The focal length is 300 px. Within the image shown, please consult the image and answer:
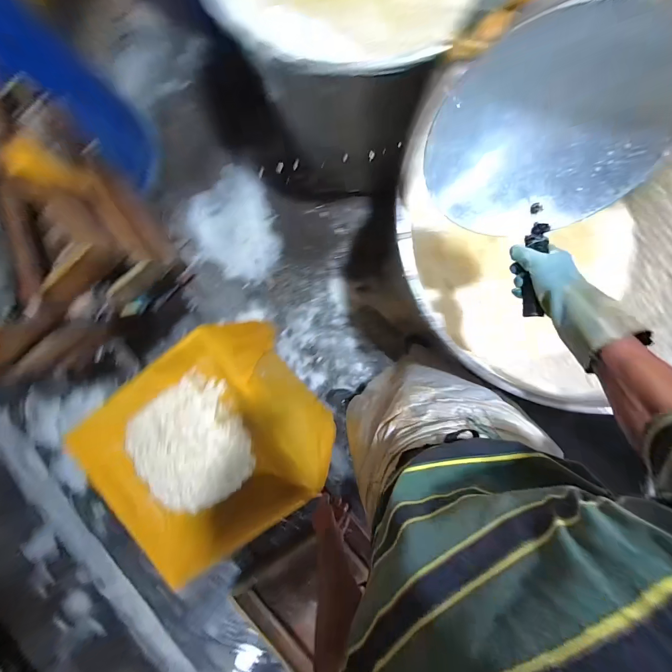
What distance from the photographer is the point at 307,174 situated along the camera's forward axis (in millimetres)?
1272

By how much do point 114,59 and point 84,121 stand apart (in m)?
0.384

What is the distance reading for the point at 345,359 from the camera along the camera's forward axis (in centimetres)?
146.7

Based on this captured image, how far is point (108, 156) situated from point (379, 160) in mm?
1188

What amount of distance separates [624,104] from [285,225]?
1185mm

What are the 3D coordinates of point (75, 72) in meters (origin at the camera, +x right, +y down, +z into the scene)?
(-1.065, -1.076, 1.243)

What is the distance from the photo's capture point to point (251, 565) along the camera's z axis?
1190 mm

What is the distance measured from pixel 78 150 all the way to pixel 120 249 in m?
0.252

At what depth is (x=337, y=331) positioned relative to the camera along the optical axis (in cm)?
146.5

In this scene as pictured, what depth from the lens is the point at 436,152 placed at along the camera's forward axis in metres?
0.506

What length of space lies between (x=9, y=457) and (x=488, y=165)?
9.082ft

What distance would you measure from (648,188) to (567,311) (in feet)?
2.583

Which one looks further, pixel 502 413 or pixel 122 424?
pixel 122 424

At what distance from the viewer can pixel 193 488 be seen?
3.029 ft

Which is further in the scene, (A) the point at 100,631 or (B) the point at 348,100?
(A) the point at 100,631

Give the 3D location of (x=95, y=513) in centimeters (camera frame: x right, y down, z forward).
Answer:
(-137.3, 101.4, 173.4)

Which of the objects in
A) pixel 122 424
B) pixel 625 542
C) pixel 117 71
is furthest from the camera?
pixel 117 71

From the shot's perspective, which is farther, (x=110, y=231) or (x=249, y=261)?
(x=249, y=261)

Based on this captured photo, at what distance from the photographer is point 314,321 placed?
1.483 m

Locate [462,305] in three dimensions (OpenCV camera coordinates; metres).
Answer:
(0.459, -0.111, 1.103)

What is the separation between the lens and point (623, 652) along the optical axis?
0.148m

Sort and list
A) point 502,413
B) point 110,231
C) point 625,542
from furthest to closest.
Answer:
point 110,231 > point 502,413 > point 625,542

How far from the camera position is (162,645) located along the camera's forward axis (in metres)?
1.793
